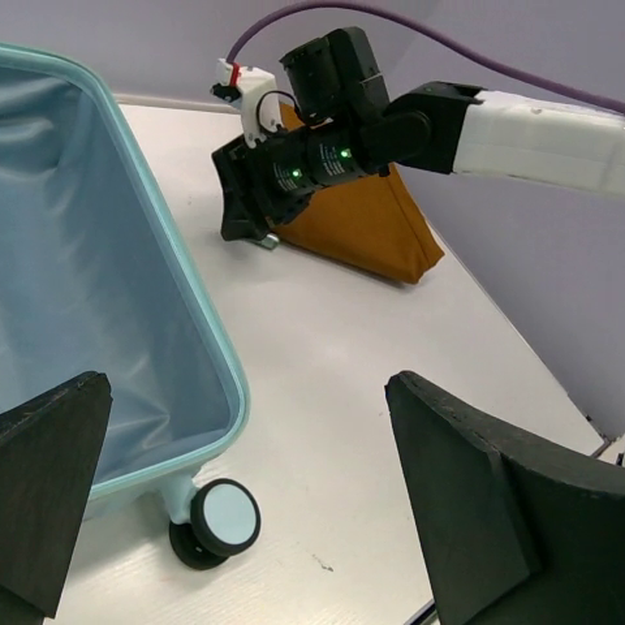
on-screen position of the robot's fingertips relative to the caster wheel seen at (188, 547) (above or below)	above
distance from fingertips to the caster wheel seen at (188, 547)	0.279 m
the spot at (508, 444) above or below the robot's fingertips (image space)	below
